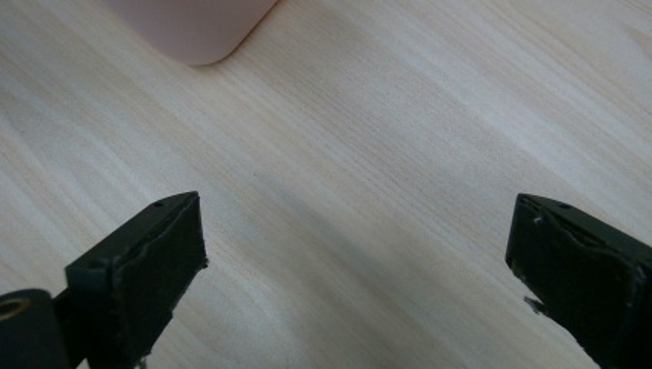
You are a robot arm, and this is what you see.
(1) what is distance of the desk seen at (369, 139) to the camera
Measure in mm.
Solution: 139 mm
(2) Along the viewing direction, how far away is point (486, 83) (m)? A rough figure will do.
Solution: 0.14 m
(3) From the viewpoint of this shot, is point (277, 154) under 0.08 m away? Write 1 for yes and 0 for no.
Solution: 0
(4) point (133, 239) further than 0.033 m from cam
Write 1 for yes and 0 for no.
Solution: 1
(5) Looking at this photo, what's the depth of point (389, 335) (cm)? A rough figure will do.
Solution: 13 cm
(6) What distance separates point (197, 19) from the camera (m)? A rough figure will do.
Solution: 0.15 m
